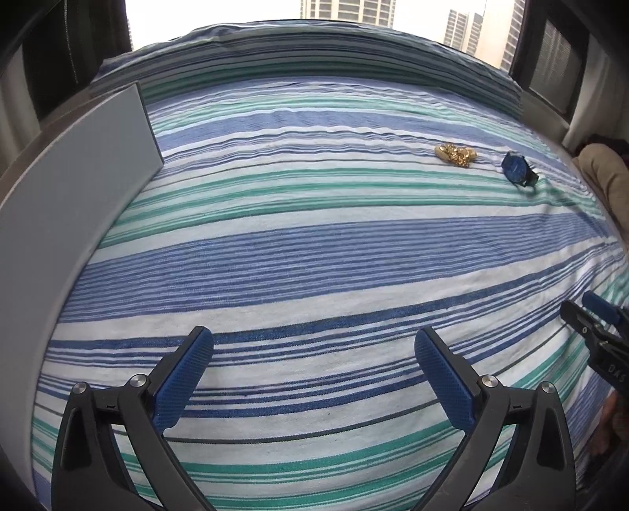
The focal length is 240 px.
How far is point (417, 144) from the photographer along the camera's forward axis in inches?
9.59

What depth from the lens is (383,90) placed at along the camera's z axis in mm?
362

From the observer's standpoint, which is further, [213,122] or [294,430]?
[213,122]

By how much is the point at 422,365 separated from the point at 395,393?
2.5 cm

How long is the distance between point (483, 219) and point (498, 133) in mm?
340

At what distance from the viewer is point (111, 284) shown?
5.27 inches

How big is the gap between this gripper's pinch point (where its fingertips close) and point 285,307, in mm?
17

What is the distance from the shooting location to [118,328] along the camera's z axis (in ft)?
0.385

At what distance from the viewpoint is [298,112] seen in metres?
0.275

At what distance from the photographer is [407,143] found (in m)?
0.244

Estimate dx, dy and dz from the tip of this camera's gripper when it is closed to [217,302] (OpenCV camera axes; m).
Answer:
(-0.056, -0.010, 0.003)

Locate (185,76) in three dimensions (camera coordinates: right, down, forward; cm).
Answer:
(-26.3, -38.1, 34.2)

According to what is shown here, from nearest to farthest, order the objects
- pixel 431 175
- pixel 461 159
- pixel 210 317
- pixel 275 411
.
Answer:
pixel 275 411 < pixel 210 317 < pixel 431 175 < pixel 461 159

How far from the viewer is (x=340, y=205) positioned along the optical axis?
0.590ft

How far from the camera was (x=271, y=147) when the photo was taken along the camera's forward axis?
222 millimetres

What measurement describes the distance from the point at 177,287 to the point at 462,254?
0.203 m

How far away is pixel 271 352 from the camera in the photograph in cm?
12.0

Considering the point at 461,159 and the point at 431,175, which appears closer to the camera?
the point at 431,175

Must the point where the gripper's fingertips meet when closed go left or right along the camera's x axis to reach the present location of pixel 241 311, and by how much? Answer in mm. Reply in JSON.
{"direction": "left", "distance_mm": 40}

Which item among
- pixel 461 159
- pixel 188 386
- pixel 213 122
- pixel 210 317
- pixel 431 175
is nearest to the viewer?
pixel 188 386

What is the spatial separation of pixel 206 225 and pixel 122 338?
102 millimetres

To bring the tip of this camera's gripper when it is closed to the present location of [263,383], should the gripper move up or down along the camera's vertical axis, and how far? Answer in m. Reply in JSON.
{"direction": "down", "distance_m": 0.028}

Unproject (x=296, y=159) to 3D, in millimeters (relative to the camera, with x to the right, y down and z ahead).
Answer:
(-15, -93, 210)

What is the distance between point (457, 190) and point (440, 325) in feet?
0.480

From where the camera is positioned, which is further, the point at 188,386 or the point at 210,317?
the point at 210,317

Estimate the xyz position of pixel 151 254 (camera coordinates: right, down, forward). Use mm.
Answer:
(-118, -5, 150)

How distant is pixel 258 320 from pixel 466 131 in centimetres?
40.7
